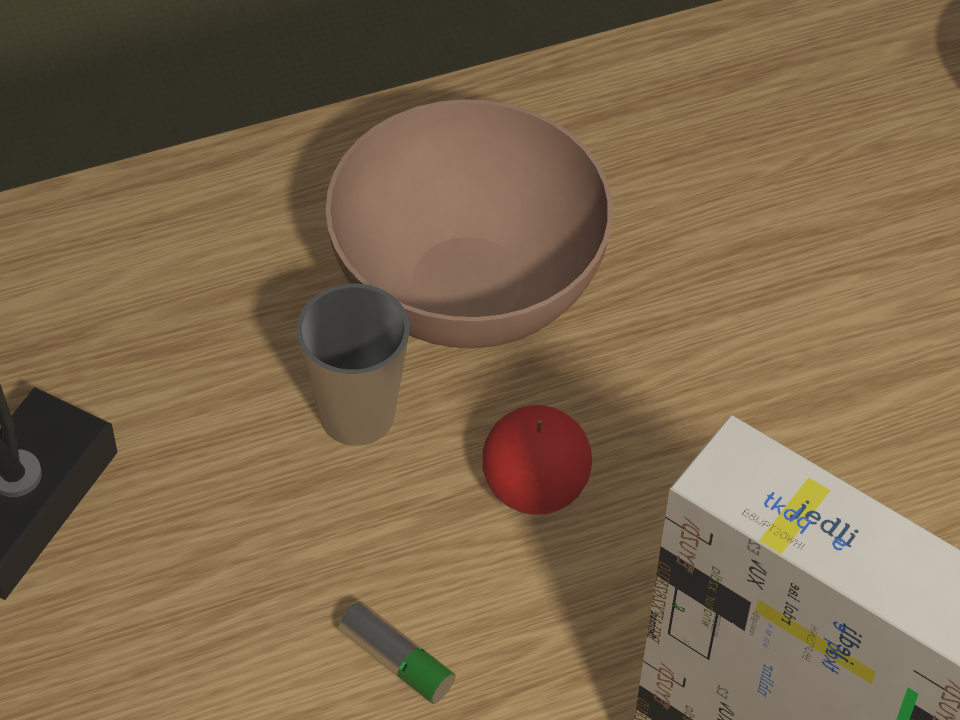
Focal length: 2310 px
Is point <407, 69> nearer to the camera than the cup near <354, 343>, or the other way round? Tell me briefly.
The cup near <354, 343>, it seems.

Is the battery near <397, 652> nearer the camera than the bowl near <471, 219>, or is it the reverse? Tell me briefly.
The battery, I think.

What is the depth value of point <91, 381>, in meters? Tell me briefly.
Close to 1.41 m.

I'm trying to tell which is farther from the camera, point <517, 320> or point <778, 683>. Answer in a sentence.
The farther one is point <517, 320>.

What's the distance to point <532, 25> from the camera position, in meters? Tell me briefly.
Somewhere near 2.81 m.

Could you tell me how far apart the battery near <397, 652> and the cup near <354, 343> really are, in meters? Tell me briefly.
approx 0.20 m

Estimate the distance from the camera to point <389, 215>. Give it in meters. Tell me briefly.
Somewhere near 1.47 m.

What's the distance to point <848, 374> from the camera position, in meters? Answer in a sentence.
It's about 1.43 m away.

